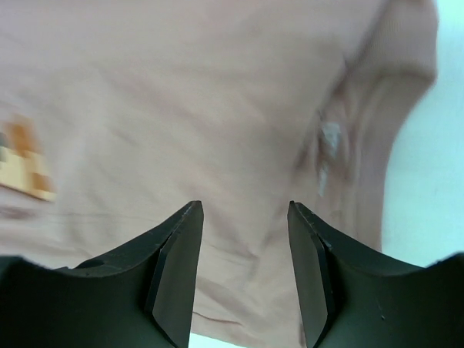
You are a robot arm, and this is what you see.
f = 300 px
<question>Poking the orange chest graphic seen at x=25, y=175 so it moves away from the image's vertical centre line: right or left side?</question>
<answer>right</answer>
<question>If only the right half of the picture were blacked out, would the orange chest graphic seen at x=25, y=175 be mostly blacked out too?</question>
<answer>no</answer>
